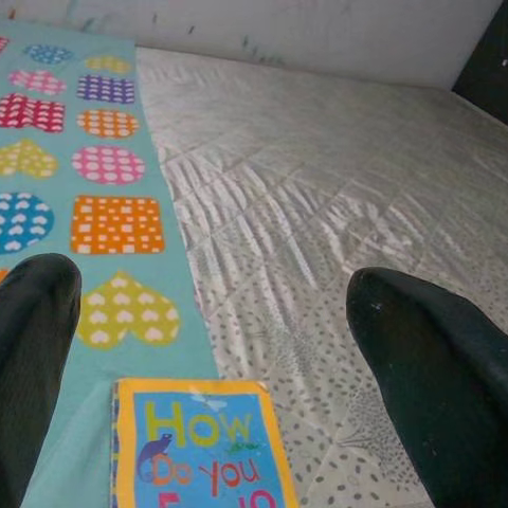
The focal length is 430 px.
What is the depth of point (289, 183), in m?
0.806
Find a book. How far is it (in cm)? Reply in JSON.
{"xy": [198, 443], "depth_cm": 38.3}
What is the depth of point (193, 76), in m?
1.145
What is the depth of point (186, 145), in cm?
84.3
